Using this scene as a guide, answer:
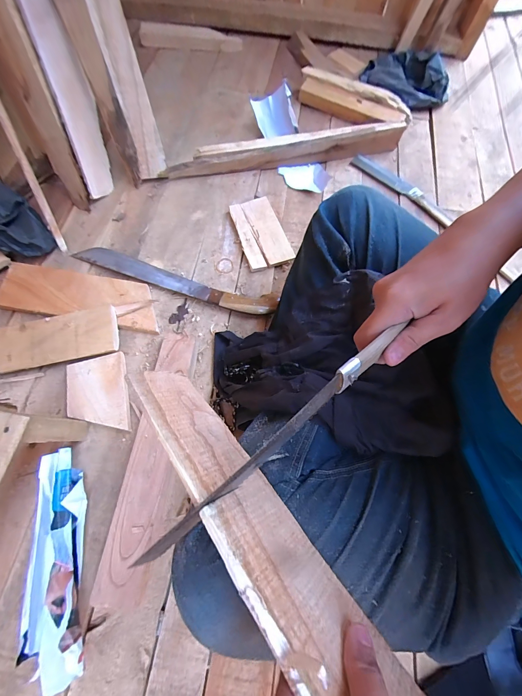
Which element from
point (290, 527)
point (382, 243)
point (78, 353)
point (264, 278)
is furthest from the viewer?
point (264, 278)

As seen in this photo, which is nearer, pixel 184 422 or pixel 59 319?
pixel 184 422

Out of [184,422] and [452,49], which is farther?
[452,49]

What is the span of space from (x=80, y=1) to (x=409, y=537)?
926 millimetres

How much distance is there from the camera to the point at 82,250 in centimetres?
60.7

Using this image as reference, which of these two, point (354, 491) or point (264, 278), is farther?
point (264, 278)

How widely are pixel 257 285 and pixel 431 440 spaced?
1.372ft

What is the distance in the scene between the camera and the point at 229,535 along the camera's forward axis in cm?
19.1

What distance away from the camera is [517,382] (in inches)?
9.59

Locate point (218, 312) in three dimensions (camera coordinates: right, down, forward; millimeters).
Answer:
(-84, -70, 565)

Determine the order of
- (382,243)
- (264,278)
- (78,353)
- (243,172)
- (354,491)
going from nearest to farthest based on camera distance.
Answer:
1. (354,491)
2. (382,243)
3. (78,353)
4. (264,278)
5. (243,172)

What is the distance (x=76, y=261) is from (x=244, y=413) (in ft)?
1.586

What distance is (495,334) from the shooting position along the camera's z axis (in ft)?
0.891

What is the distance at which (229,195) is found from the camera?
0.692 m

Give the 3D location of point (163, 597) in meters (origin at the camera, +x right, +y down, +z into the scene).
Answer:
(-0.133, 0.342, 0.397)

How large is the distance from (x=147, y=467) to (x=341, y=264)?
410 mm

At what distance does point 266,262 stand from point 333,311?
274 millimetres

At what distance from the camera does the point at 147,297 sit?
559 millimetres

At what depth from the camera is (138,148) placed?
649 millimetres

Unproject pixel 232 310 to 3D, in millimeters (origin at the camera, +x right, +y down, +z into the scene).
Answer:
(-54, -73, 559)

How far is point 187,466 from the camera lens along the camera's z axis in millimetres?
218

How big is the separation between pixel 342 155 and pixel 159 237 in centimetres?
50.8

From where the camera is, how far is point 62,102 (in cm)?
56.6
